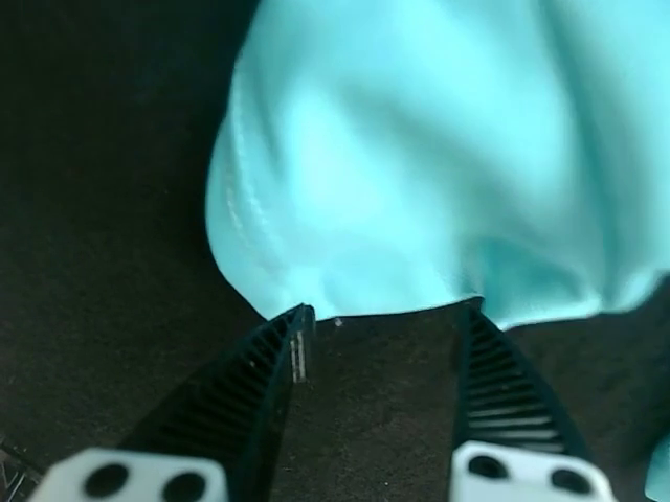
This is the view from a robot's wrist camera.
Input: Estimate the camera's range to the surface at <348, 371>.
Output: 17.5 cm
Input: Compare the depth of the surface at <556, 477> and the turquoise shirt at pixel <419, 158>. Which is farther?
Output: the turquoise shirt at pixel <419, 158>
Input: What is the depth value of the surface at <401, 274>?
Output: 14.4 cm
Input: I need to know which of the surface at <360, 307> and the surface at <525, 423> is farther from the camera.
Output: the surface at <360, 307>
